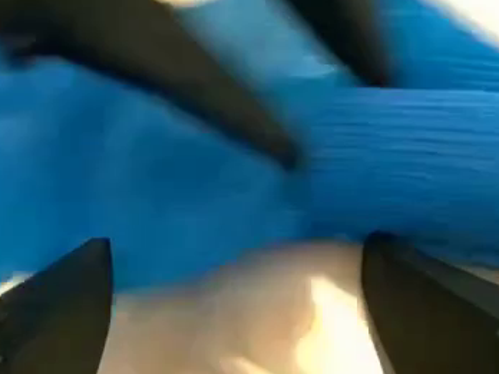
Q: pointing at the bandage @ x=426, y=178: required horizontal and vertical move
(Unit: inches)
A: 1.5 in to the right, then 0.9 in up
